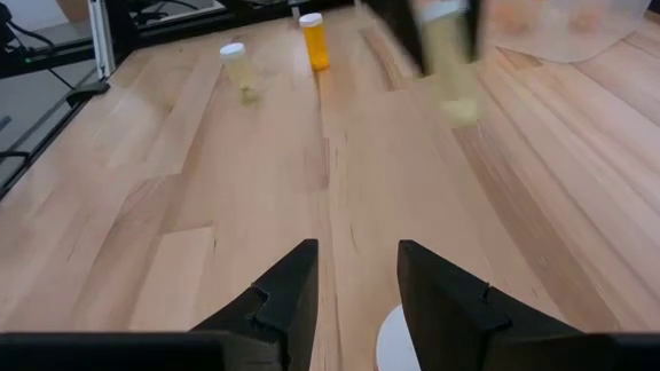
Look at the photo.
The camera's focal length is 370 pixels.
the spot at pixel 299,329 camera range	70 mm
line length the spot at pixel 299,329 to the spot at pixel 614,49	456 mm
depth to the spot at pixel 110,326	232 mm
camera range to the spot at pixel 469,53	197 mm
